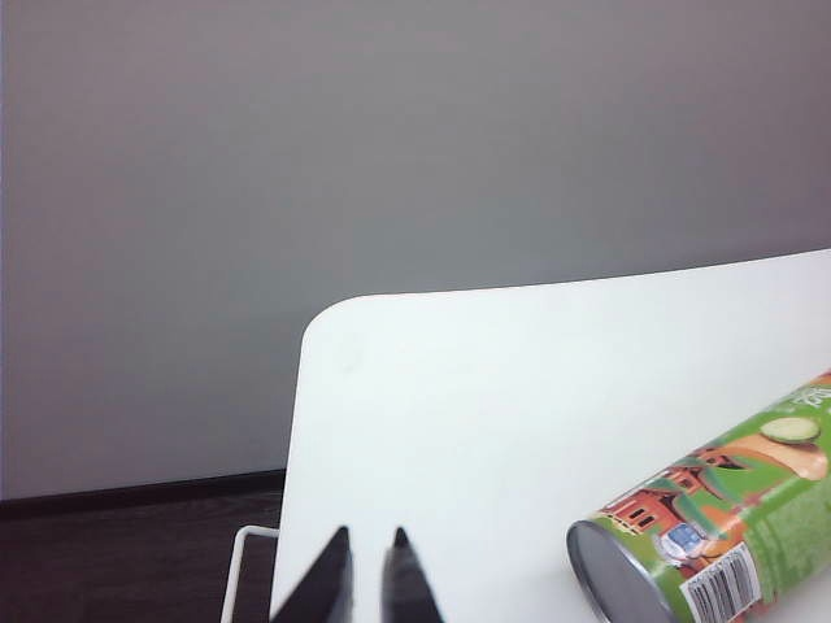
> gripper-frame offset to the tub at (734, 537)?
Right 12.5 cm; down 10.4 cm; forward 9.2 cm
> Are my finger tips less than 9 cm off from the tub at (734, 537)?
No
